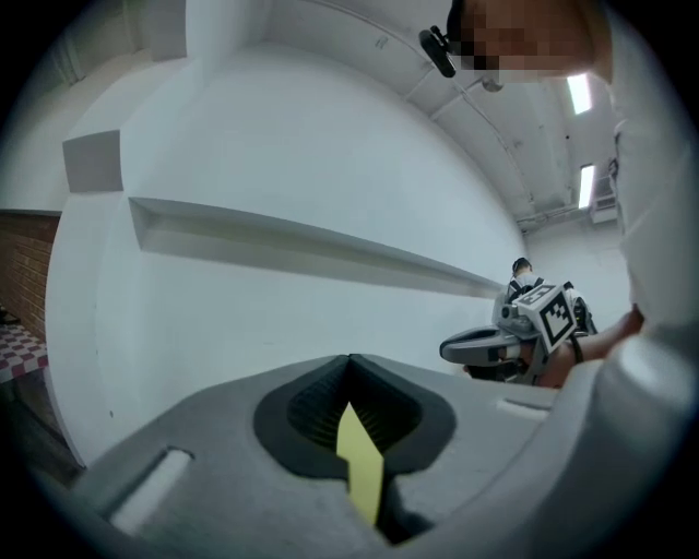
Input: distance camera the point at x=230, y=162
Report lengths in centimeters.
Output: 43
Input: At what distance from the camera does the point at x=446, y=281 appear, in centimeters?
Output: 112
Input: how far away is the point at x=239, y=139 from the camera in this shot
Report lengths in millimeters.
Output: 445
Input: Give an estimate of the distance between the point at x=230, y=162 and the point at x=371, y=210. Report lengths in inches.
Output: 23
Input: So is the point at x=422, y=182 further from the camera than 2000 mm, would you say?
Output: no
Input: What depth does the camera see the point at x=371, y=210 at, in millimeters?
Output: 676
